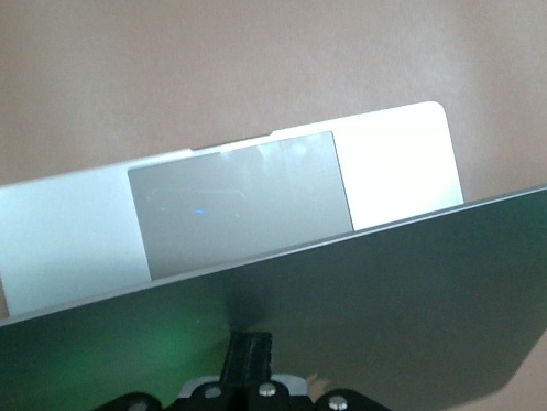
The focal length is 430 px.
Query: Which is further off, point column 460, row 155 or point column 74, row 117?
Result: point column 460, row 155
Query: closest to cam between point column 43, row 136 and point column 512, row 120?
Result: point column 43, row 136
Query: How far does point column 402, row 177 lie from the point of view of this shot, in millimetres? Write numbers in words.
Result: two hundred ninety-five millimetres
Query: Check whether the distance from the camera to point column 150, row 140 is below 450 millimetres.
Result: yes
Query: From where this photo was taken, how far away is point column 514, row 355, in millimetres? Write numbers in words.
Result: two hundred seventy-nine millimetres
